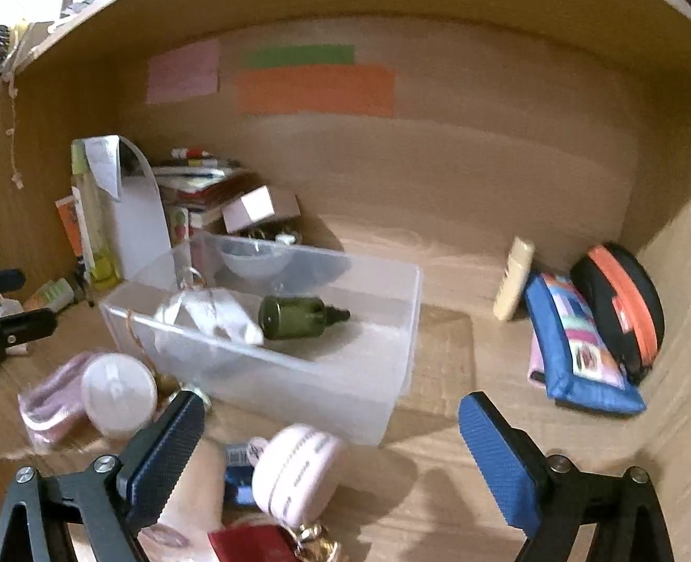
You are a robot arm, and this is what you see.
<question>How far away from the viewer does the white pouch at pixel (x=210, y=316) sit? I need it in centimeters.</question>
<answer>24.7 cm</answer>
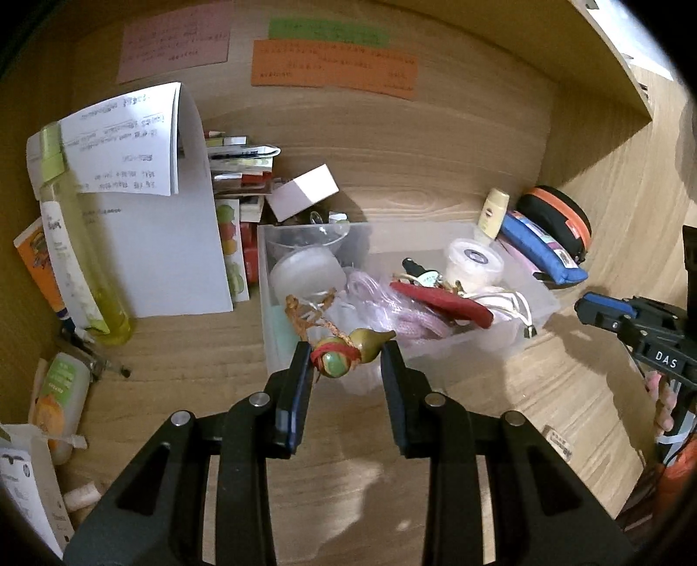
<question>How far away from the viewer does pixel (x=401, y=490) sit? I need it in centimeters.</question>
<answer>13.8 cm</answer>
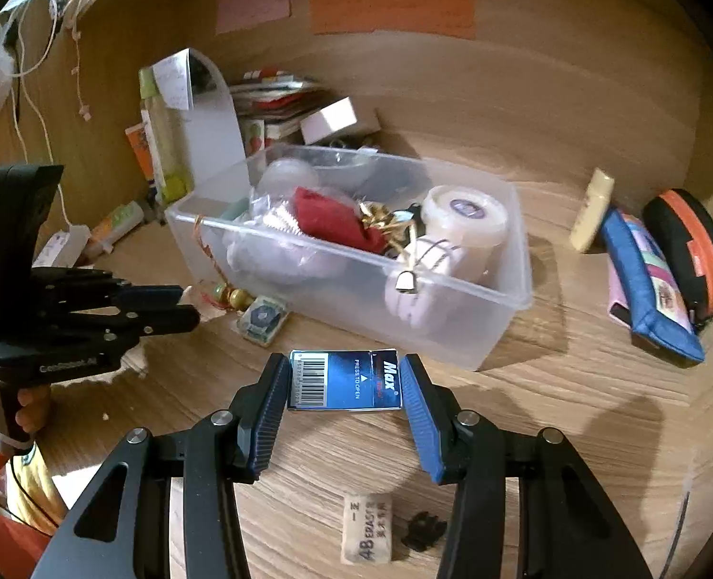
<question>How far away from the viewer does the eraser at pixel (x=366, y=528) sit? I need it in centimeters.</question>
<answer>10.7 cm</answer>
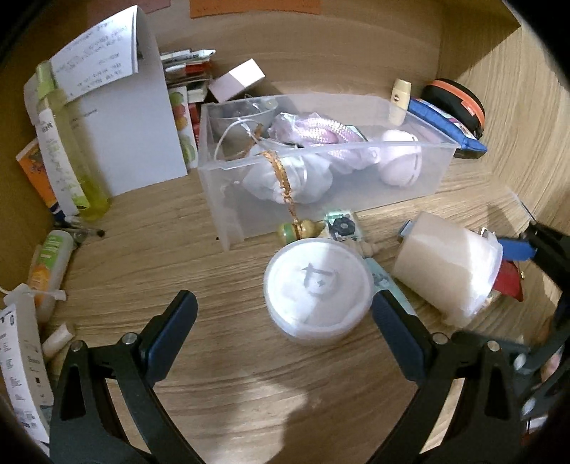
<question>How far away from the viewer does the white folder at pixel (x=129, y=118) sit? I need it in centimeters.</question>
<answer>17.5 cm</answer>
